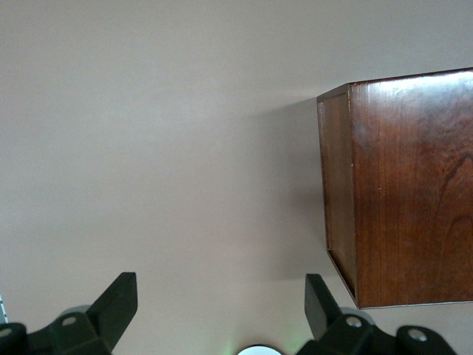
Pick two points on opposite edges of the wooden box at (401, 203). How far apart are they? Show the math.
Actual size ≈ 33.7 cm
Edge pixels: (394, 78), (408, 303)
Size in pixels = √((408 − 394)² + (303 − 78)²) = 225 px
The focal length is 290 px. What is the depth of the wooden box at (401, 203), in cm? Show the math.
Distance from the camera = focal length × actual size ÷ size in pixels = 290 × 33.7 ÷ 225 = 43.4 cm
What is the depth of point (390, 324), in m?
0.678
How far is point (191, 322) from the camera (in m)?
0.714
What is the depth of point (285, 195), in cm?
63.7
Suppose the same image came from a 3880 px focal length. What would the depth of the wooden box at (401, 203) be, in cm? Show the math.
Distance from the camera = focal length × actual size ÷ size in pixels = 3880 × 33.7 ÷ 225 = 581.1 cm
